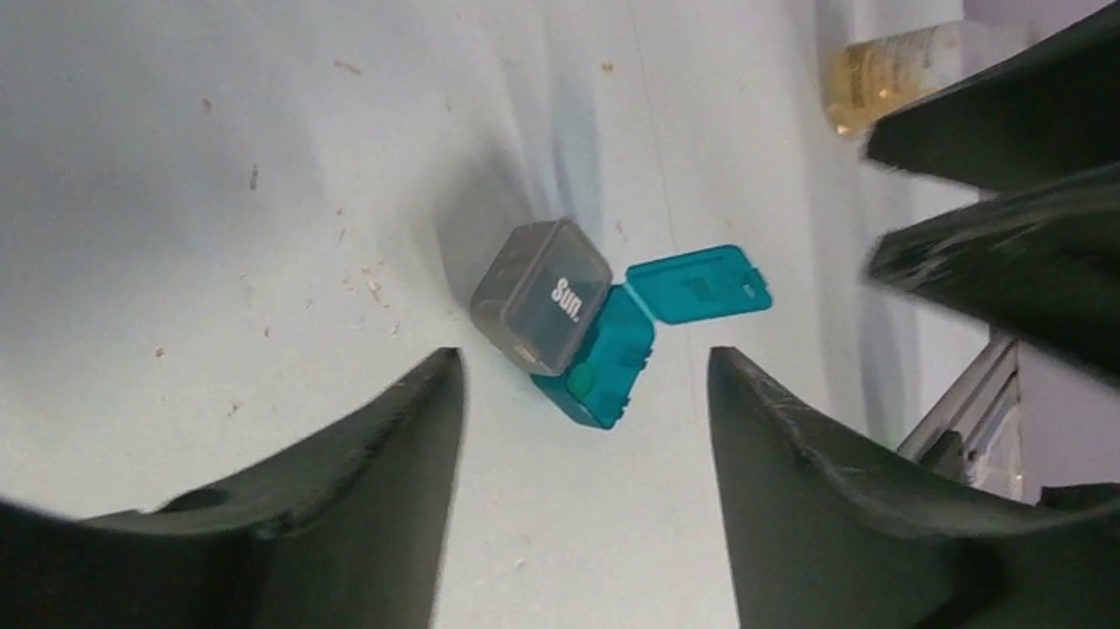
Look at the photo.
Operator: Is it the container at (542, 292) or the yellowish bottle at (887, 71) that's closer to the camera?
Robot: The container
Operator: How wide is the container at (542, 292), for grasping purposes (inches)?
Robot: ~1.3 in
